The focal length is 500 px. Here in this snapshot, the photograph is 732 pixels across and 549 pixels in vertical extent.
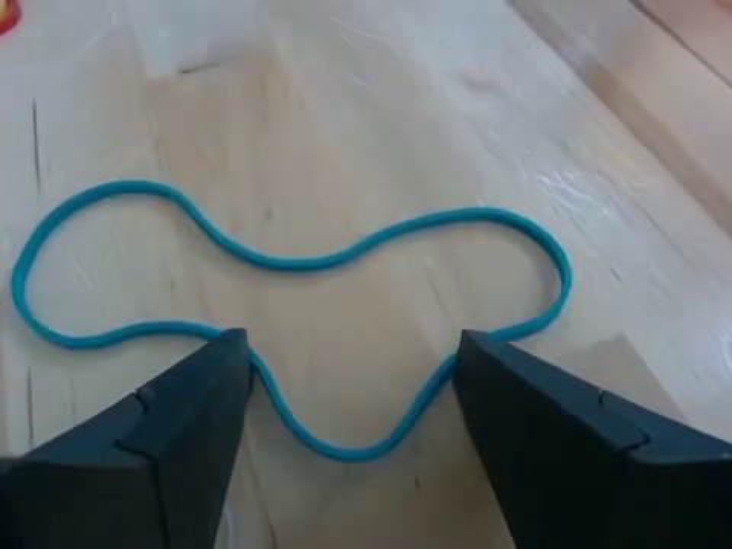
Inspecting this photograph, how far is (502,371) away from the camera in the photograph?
0.09m

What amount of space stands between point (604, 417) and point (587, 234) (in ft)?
0.24

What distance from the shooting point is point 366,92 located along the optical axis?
0.16 meters

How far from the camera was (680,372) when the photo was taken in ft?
0.39

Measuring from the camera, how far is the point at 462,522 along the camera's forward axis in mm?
103

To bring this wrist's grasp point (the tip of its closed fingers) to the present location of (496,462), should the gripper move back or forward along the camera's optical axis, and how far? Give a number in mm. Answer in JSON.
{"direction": "back", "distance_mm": 17}

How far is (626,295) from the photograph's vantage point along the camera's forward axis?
12.7cm

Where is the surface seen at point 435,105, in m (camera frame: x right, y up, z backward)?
(0.021, 0.051, -0.154)

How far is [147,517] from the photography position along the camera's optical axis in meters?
0.05

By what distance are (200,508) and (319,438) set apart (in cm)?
3.7

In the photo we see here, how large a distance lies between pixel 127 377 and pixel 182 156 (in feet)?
0.22

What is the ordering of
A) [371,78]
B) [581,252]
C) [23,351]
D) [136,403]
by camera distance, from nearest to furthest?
[136,403] → [23,351] → [581,252] → [371,78]

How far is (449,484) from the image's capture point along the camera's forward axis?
10.6 cm

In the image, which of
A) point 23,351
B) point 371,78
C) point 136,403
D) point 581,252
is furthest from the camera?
point 371,78

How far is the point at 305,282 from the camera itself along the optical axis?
12.4 centimetres

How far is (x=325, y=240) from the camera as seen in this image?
13.0 cm

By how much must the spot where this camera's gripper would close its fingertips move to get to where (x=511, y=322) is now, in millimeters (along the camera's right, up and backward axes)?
(35, 7, -13)

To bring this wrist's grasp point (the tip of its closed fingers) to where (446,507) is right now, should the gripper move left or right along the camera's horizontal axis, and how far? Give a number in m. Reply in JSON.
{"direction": "right", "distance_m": 0.017}

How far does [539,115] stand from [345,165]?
6.1 cm

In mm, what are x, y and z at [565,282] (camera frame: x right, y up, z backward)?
(48, -2, -126)

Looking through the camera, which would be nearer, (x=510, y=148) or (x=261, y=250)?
(x=261, y=250)

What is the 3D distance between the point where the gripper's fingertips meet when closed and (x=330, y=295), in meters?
0.02

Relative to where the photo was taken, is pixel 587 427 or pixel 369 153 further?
pixel 369 153

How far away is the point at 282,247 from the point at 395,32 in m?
0.09

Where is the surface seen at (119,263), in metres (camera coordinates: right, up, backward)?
(-0.064, 0.003, -0.123)

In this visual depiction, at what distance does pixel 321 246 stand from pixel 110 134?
75 millimetres
